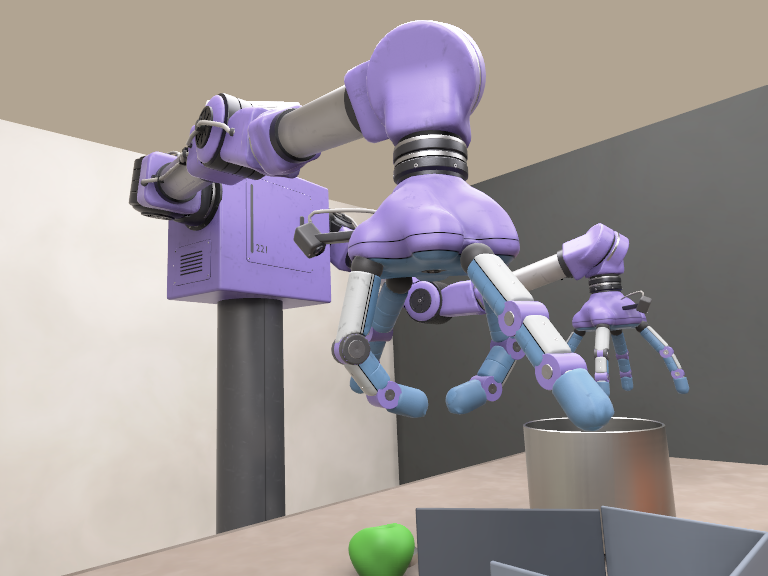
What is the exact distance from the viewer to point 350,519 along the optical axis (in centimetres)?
68.8

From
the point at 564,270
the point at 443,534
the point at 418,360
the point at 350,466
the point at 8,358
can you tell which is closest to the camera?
the point at 443,534

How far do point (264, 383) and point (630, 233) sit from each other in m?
1.50

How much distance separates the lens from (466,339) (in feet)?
8.12

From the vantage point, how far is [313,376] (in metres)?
2.43

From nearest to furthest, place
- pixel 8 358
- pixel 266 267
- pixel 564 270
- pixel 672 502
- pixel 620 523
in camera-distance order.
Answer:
pixel 620 523 < pixel 672 502 < pixel 564 270 < pixel 266 267 < pixel 8 358

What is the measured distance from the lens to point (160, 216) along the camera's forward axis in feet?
3.36

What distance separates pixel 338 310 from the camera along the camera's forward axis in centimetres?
258.8

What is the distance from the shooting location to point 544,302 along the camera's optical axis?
86.56 inches

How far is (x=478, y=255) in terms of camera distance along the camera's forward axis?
1.132ft

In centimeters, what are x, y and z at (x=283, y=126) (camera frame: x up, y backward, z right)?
(17.7, -57.3, -11.0)

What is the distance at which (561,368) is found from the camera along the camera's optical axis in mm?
275

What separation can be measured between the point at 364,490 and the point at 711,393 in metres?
1.57

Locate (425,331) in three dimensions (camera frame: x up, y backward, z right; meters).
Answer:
(-0.222, -2.662, 0.212)

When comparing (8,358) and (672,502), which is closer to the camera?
(672,502)

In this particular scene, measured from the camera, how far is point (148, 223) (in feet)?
6.54

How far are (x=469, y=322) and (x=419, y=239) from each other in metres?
2.17

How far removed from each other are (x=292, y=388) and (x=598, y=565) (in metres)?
2.07

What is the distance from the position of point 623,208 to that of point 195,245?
1601 mm

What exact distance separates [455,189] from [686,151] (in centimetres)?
182.9

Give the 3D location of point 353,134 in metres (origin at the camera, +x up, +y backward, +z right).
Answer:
(0.147, -0.502, -0.029)

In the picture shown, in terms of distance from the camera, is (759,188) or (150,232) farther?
(150,232)

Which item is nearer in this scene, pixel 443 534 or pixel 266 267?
pixel 443 534
